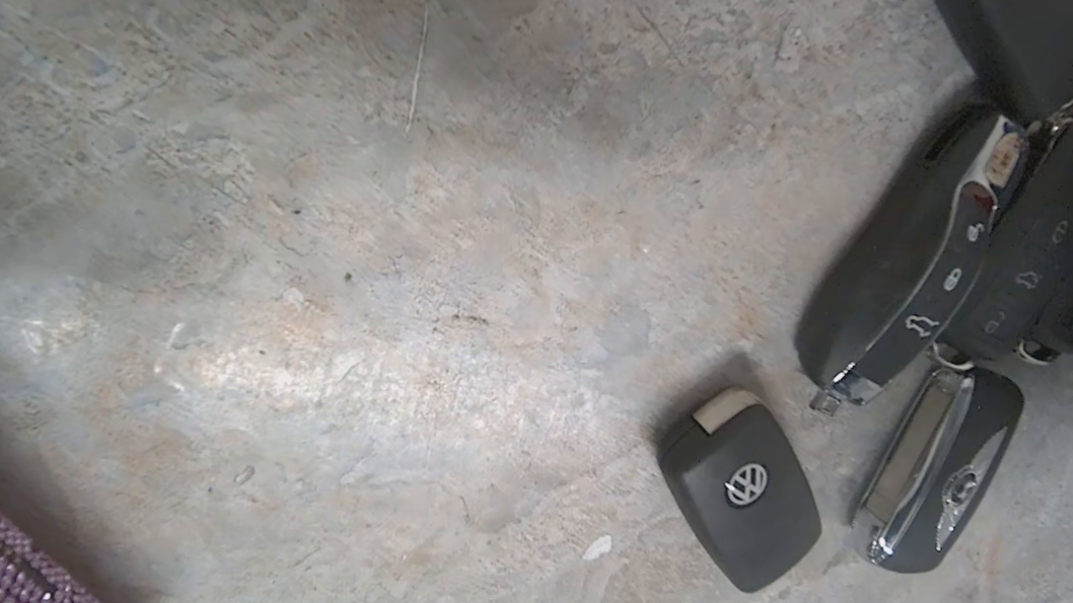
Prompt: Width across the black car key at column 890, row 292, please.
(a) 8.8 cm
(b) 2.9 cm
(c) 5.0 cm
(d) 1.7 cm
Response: b

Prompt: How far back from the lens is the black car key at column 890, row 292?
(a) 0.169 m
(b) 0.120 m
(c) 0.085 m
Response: a

